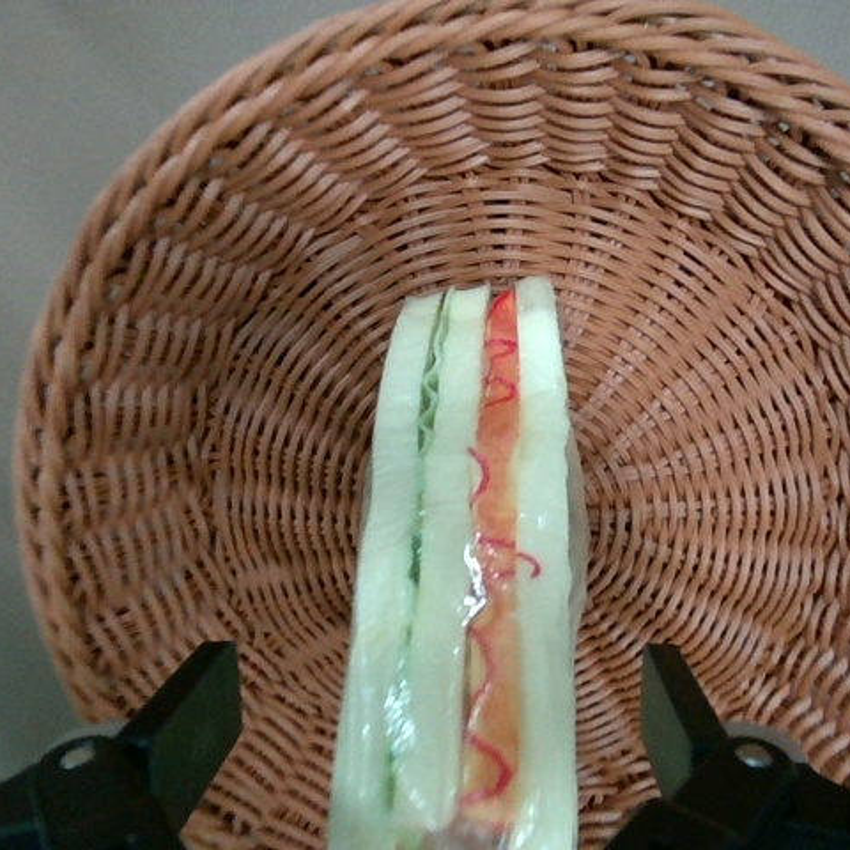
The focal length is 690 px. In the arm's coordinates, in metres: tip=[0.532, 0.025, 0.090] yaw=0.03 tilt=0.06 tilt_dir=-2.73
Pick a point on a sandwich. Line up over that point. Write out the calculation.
Sandwich: at (464, 587)
Going straight down, the gripper lands at: (446, 654)
Gap right in the picture ≈ 0.006 m
Gap up in the picture ≈ 0.019 m
Picture right, in the arm's axes = (cos(yaw), sin(yaw)) = (cos(0.03), sin(0.03)) = (1.000, 0.030)
Picture up, in the arm's axes = (-sin(yaw), cos(yaw)) = (-0.030, 1.000)
Move = gap right · picture right + gap up · picture up = 0.006 · (1.000, 0.030) + 0.019 · (-0.030, 1.000) = (0.005, 0.019) m
Target = tip + move = (0.532, 0.025) + (0.005, 0.019) = (0.537, 0.044) m
Length of the move = √(0.005² + 0.019²) = 0.01965 m
Already lined up (within 0.02 m)? 0.01965 < 0.02, so yes
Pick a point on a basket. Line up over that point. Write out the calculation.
Basket: at (778, 355)
Going straight down, the gripper lands at: (446, 654)
Gap right in the picture ≈ 0.100 m
Gap up in the picture ≈ 0.064 m
Picture right, in the arm's axes = (cos(yaw), sin(yaw)) = (cos(0.03), sin(0.03)) = (1.000, 0.030)
Picture up, in the arm's axes = (-sin(yaw), cos(yaw)) = (-0.030, 1.000)
Move = gap right · picture right + gap up · picture up = 0.100 · (1.000, 0.030) + 0.064 · (-0.030, 1.000) = (0.098, 0.067) m
Target = tip + move = (0.532, 0.025) + (0.098, 0.067) = (0.630, 0.092) m
Length of the move = √(0.098² + 0.067²) = 0.119 m
Already lined up (within 0.02 m)? 0.119 ≥ 0.02, so no
